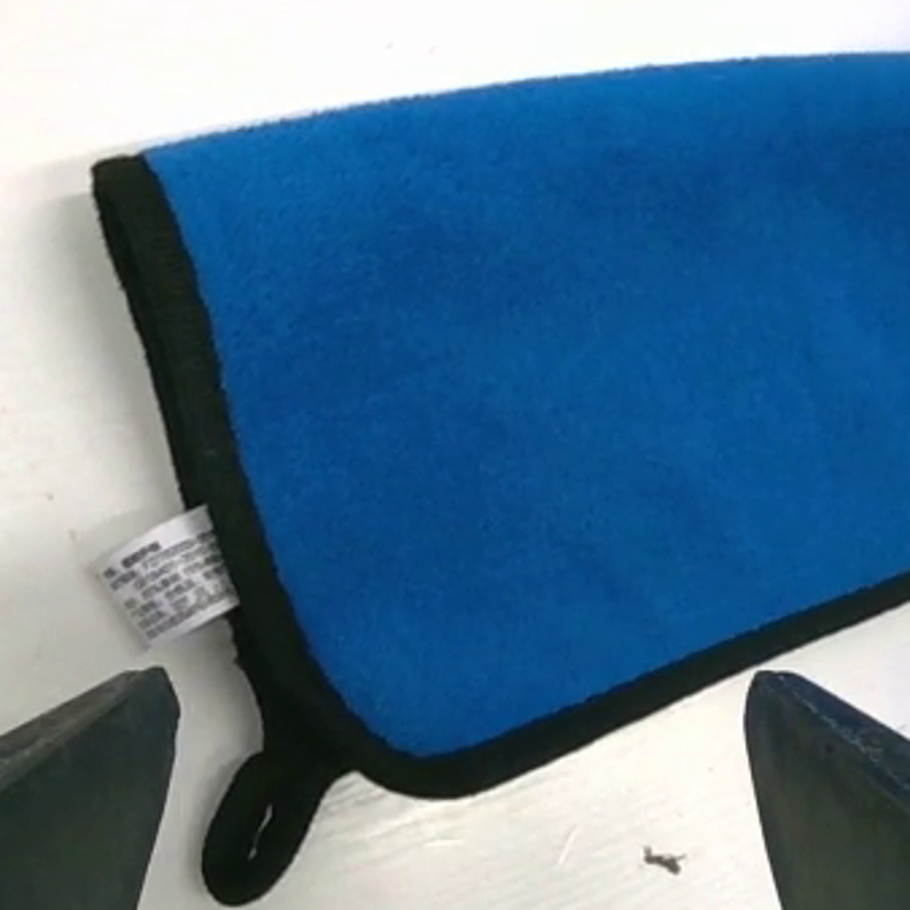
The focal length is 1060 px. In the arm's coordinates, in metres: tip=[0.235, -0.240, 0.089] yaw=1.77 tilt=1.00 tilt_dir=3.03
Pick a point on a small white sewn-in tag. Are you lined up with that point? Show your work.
Small white sewn-in tag: at (165, 577)
Going straight down, the gripper lands at: (328, 671)
Offset right in the picture ≈ -0.030 m
Offset up in the picture ≈ 0.019 m
Picture right, in the arm's axes = (cos(yaw), sin(yaw)) = (cos(1.77), sin(1.77)) = (-0.198, 0.980)
Picture up, in the arm's axes = (-sin(yaw), cos(yaw)) = (-0.980, -0.198)
Move = offset right × picture right + offset up × picture up = -0.030 × (-0.198, 0.980) + 0.019 × (-0.980, -0.198) = (-0.013, -0.033) m
Goal = tip + move = (0.235, -0.240) + (-0.013, -0.033) = (0.222, -0.273) m
Distance to move = √((-0.013)² + (-0.033)²) = 0.035 m
Lined up (within 0.02 m)? 0.035 ≥ 0.02, so no
